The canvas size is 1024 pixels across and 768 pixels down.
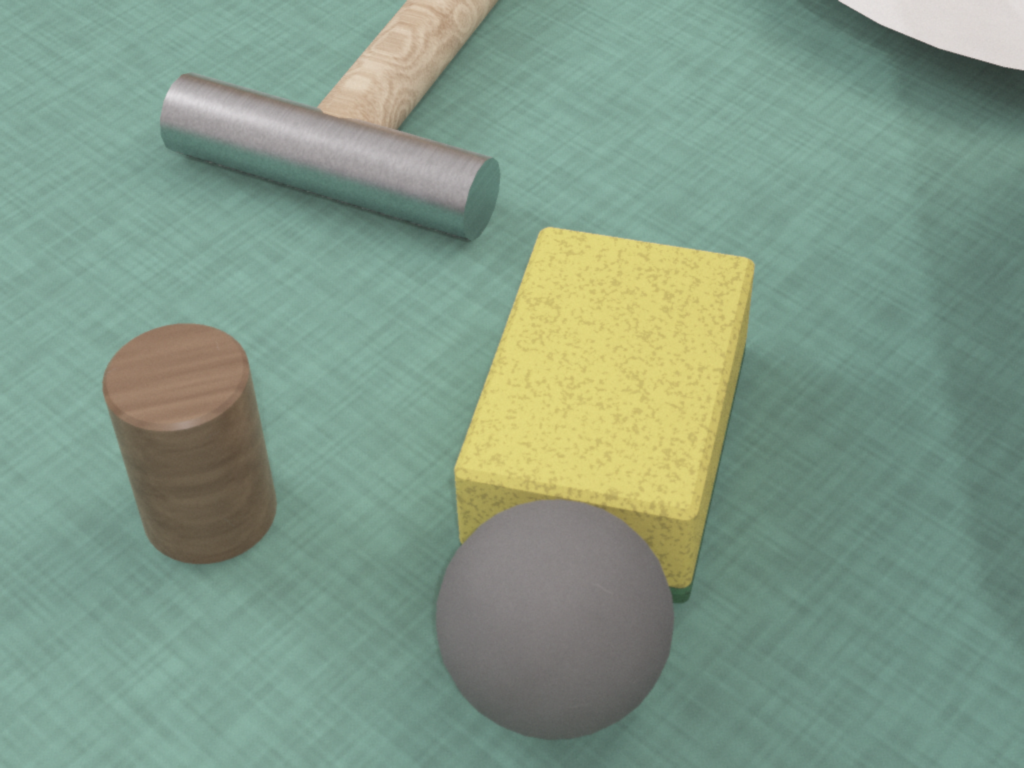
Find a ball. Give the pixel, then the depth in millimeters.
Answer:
[554,619], 378 millimeters

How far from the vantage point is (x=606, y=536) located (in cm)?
39.1

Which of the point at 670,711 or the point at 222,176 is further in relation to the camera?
the point at 222,176

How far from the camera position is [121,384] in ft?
1.384

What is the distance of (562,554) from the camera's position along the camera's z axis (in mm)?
384

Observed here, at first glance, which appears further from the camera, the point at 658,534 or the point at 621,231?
the point at 621,231

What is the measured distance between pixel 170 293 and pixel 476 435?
14.0 centimetres

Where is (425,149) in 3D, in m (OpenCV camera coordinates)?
(-0.027, -0.073, 0.527)

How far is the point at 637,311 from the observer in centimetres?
46.1

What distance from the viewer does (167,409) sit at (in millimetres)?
416

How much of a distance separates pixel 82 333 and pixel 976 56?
0.987 ft

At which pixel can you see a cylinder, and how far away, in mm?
(192,441), 417 mm

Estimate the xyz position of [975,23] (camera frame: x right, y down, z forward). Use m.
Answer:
(0.161, -0.125, 0.592)

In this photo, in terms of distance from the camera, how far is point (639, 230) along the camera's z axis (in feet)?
1.768

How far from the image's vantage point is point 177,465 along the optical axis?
42.3 centimetres

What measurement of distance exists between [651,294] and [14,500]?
7.28 inches

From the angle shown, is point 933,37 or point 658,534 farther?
point 933,37

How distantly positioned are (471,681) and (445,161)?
0.628ft

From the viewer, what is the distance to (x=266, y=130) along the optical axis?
53.9 centimetres
